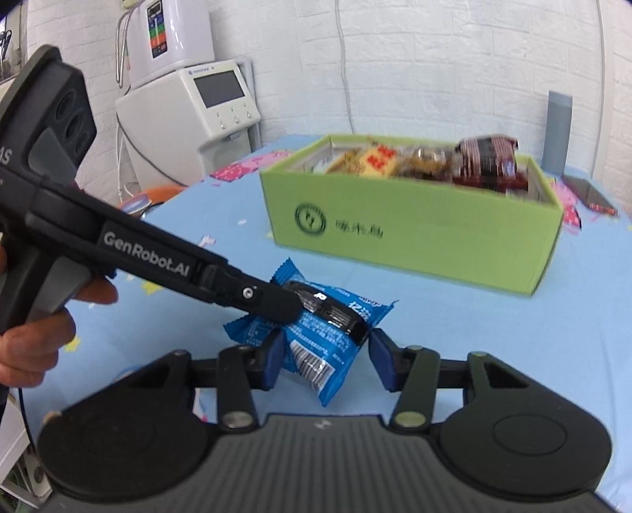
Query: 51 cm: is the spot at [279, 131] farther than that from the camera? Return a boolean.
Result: True
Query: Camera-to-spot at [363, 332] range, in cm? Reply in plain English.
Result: It's about 13.6 cm away.
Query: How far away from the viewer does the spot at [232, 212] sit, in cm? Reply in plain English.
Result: 42.3 cm.
